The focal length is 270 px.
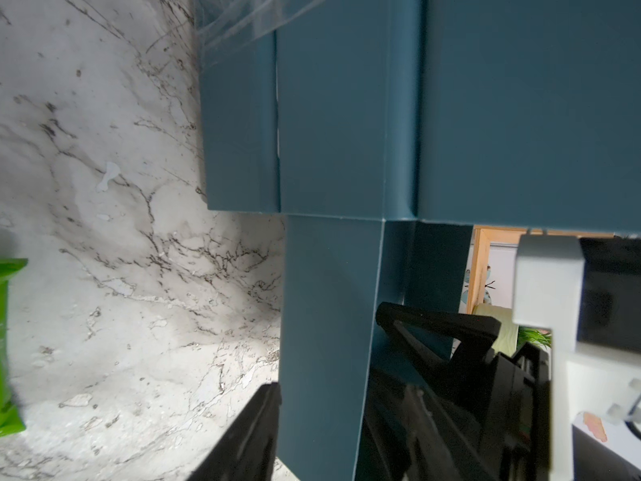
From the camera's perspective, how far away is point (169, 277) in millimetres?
181

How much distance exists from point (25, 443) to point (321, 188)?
18.2 centimetres

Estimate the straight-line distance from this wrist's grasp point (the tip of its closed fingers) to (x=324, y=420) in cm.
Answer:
5.1

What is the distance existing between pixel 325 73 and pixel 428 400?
0.119 meters

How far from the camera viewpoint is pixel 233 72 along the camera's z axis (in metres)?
0.151

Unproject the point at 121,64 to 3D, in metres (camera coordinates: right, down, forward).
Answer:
(-0.106, -0.089, 0.156)

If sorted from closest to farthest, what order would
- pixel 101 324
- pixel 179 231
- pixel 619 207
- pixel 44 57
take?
1. pixel 619 207
2. pixel 44 57
3. pixel 101 324
4. pixel 179 231

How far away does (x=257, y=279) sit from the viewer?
0.232 m

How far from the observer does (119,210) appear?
0.160 m

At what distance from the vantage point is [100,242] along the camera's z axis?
0.155m

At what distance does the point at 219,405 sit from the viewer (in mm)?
215

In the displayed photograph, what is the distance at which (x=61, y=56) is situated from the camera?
0.459 ft

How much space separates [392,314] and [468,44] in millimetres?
135

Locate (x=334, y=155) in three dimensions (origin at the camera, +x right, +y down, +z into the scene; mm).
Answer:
(6, -33, 113)

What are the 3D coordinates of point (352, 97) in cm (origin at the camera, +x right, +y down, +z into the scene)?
(1.3, -5.1, 10.4)

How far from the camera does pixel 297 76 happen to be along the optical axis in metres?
0.122

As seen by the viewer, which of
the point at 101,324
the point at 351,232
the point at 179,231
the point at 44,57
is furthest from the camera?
the point at 179,231

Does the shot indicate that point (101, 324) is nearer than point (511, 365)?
No

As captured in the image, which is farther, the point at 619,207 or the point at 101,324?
the point at 101,324

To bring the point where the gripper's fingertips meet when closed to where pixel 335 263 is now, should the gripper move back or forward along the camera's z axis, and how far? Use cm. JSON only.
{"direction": "forward", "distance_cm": 2.8}

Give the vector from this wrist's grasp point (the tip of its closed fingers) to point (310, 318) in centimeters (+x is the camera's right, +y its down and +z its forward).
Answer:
(-1.2, -1.6, 4.2)

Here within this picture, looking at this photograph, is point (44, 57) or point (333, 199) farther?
point (44, 57)

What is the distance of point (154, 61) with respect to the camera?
6.59 inches

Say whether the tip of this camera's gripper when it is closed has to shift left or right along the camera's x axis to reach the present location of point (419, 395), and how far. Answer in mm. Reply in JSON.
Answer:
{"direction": "right", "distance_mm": 24}

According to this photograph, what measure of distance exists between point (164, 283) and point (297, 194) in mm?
111

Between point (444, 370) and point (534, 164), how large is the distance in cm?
13.3

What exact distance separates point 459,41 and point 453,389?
6.40 inches
